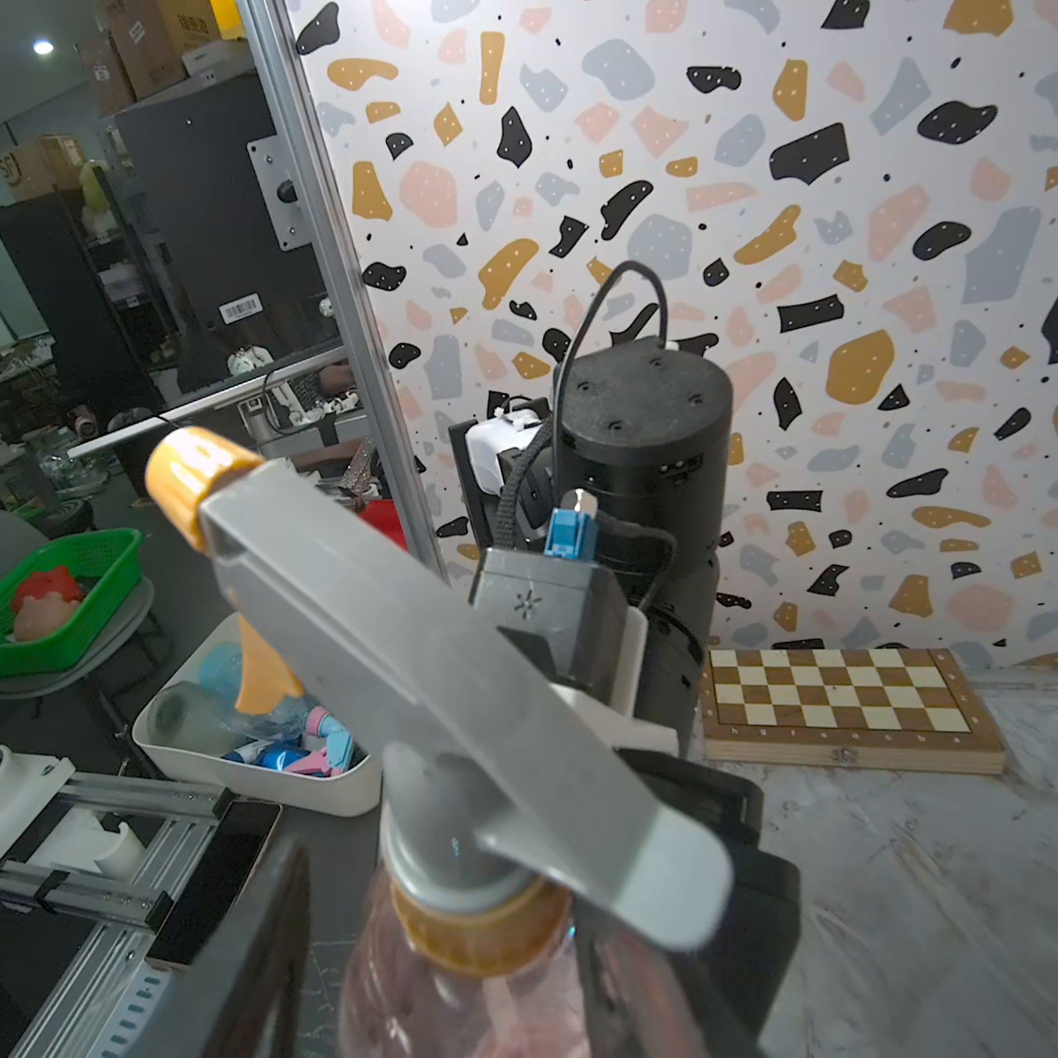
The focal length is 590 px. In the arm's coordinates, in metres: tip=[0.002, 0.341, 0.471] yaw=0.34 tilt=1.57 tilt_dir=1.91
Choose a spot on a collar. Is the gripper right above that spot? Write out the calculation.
Collar: pixel (478, 926)
Spot straight below the gripper: (446, 863)
Gap right in the image ≈ 0.005 m
Gap up in the image ≈ -0.011 m
Image right, in the arm's axes = (cos(yaw), sin(yaw)) = (cos(0.34), sin(0.34)) = (0.943, 0.333)
Image up, in the arm's axes = (-sin(yaw), cos(yaw)) = (-0.333, 0.943)
Move = gap right × image right + gap up × image up = 0.005 × (0.943, 0.333) + (-0.011) × (-0.333, 0.943) = (0.008, -0.009) m
Goal = tip + move = (0.002, 0.341) + (0.008, -0.009) = (0.010, 0.332) m
Distance to move = √(0.008² + (-0.009)²) = 0.012 m
Lined up (within 0.02 m)? 0.012 < 0.02, so yes
